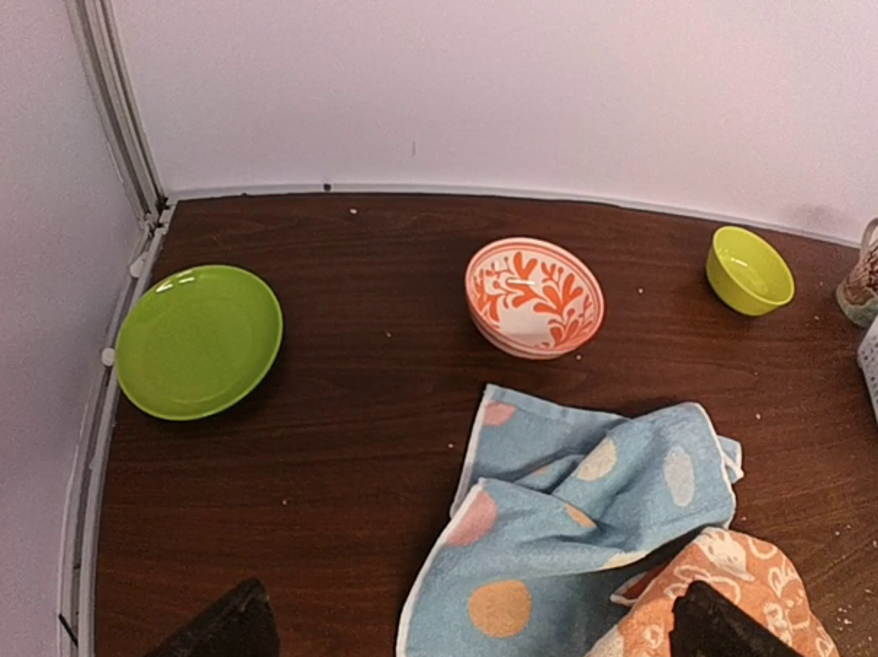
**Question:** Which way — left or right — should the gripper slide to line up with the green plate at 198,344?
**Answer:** Left

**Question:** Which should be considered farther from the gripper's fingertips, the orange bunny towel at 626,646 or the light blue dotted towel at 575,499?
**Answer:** The light blue dotted towel

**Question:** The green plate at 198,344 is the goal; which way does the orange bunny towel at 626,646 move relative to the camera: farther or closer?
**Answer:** Farther

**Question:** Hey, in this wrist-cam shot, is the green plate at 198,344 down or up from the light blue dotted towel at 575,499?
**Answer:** Up

